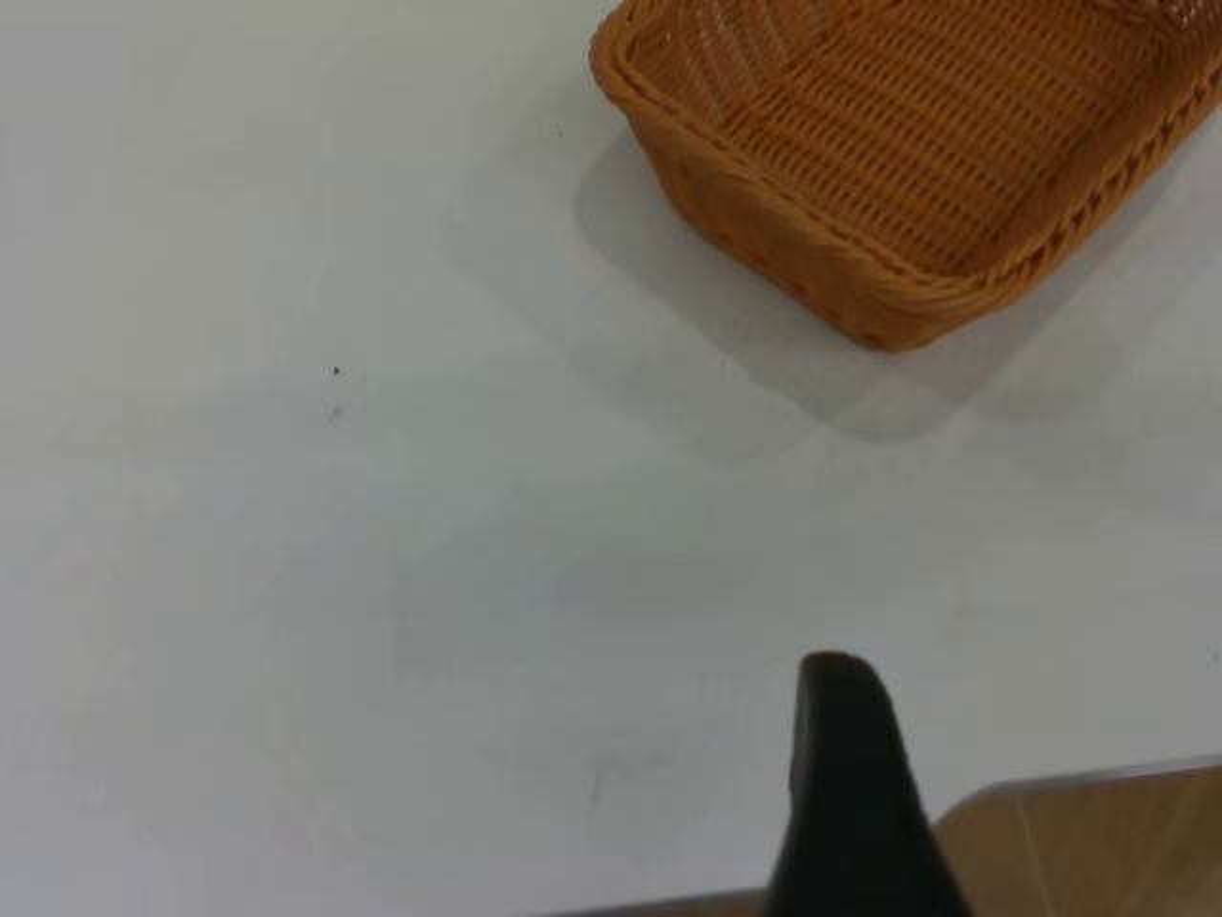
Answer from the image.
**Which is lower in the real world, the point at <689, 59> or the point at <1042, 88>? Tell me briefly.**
The point at <1042, 88> is lower.

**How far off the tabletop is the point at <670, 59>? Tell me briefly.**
It's 68 mm up.

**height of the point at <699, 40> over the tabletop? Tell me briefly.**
It's 64 mm up.

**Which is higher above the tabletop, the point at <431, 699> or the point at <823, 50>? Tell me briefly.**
It's the point at <823, 50>.

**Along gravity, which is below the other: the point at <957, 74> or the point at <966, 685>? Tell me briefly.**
The point at <966, 685> is lower.

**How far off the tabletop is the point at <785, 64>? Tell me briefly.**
Its height is 29 mm.

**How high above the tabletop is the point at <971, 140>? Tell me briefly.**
Its height is 22 mm.

